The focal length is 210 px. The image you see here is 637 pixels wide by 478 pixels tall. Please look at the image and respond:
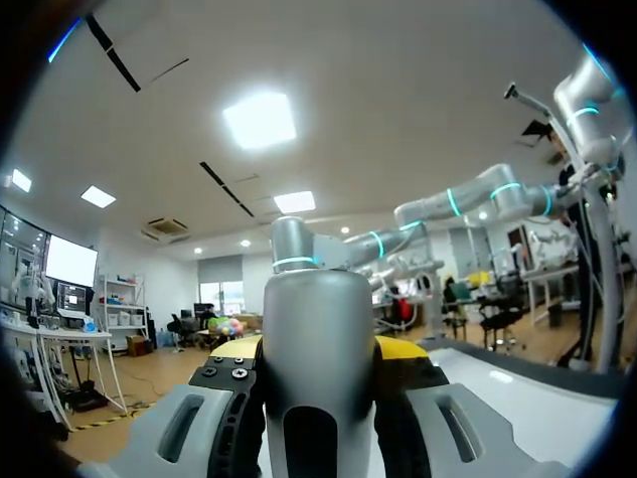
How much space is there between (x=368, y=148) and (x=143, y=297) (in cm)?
511.2

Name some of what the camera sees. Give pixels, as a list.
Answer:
- probe [318, 341]

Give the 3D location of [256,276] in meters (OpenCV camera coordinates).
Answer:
(-1.505, 0.890, 4.934)

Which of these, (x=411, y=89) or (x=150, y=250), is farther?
(x=150, y=250)

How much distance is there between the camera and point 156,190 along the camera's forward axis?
2.344 m

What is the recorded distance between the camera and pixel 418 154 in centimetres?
249.8

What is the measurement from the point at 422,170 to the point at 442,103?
133.8cm

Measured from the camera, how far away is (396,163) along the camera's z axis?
106.09 inches

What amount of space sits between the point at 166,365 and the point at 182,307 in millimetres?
2578

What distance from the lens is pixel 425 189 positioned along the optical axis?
3413mm

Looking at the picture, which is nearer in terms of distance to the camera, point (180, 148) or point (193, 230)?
point (180, 148)

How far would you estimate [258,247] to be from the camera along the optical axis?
16.504 ft

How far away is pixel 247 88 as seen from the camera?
140.1 cm

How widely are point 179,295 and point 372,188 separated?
5245 mm

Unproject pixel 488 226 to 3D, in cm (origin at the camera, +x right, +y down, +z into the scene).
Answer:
(421.7, -34.7, 406.2)

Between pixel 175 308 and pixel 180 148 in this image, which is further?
pixel 175 308

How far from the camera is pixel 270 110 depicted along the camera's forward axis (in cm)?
161.8

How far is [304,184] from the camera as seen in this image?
3030mm
